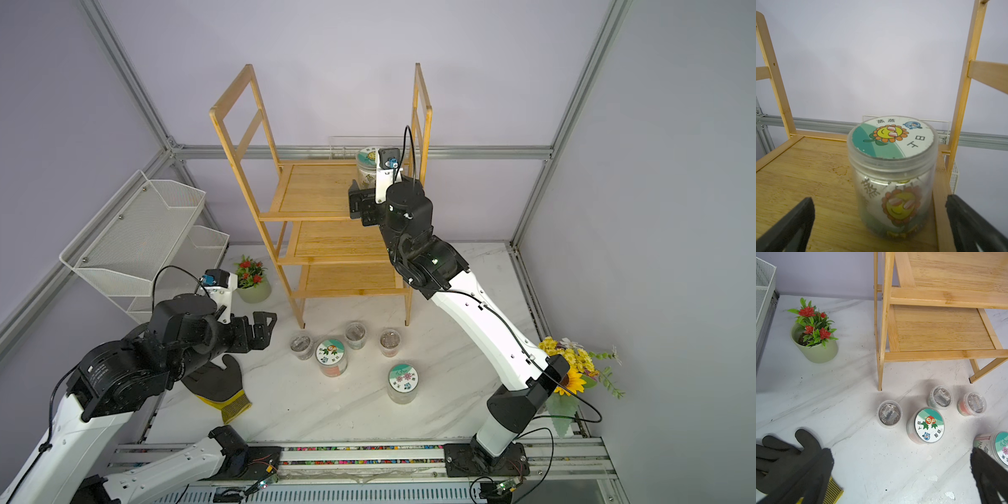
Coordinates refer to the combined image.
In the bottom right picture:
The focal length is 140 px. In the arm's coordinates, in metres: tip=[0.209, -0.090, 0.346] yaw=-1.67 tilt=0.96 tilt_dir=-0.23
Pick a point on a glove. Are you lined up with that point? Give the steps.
Glove: pixel (779, 454)
Going straight down, the gripper lands at: (881, 455)
Gap right in the picture ≈ -0.237 m
Gap up in the picture ≈ 0.001 m
Picture right, in the arm's axes = (cos(yaw), sin(yaw)) = (cos(-1.67), sin(-1.67)) = (-0.099, -0.995)
Picture up, in the arm's axes = (-sin(yaw), cos(yaw)) = (0.995, -0.099)
Move = gap right × picture right + gap up × picture up = -0.237 × (-0.099, -0.995) + 0.001 × (0.995, -0.099) = (0.024, 0.236) m
Target = tip + move = (0.209, -0.090) + (0.024, 0.236) = (0.233, 0.146) m
Distance to move = √(0.024² + 0.236²) = 0.237 m
Lined up (within 0.02 m)? 0.237 ≥ 0.02, so no
